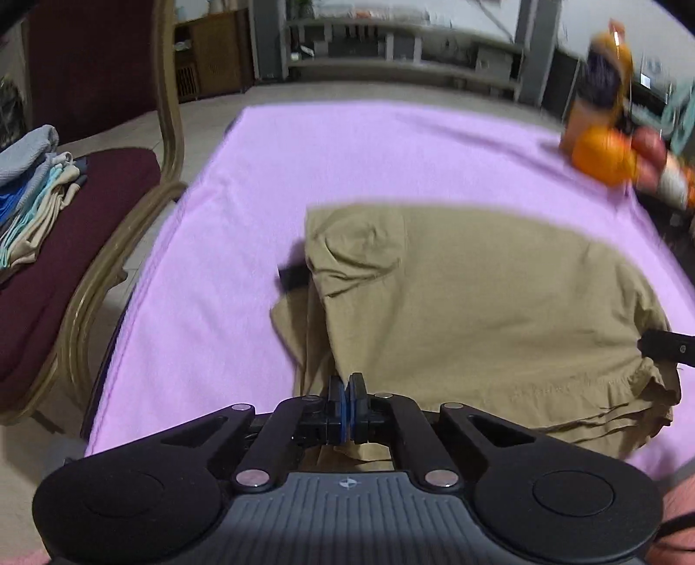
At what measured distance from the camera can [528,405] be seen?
15.4 cm

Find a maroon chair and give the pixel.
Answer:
[65,226]

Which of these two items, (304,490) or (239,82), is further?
(239,82)

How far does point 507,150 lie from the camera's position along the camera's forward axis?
391mm

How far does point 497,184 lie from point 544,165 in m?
0.128

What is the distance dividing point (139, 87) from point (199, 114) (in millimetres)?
1599

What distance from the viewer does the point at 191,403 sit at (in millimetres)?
175

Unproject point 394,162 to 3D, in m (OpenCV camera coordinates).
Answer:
(0.052, -0.167, 0.348)

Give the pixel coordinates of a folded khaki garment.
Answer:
[478,304]

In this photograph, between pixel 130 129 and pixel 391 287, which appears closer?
pixel 391 287

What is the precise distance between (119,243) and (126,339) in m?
0.110

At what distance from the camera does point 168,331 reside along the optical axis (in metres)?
0.205

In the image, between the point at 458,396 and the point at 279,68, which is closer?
the point at 458,396

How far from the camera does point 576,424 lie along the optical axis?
14.9 centimetres

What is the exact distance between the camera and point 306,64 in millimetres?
1659

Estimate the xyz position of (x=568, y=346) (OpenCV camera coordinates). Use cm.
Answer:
(13.8, 2.5, 16.8)

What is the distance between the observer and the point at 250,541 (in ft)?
0.136

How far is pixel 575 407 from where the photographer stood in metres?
0.151

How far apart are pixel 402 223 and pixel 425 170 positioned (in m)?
0.172

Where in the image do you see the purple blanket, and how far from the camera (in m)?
(347, 152), 0.362 m

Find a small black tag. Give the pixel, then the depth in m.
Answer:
(293, 274), 0.227 m
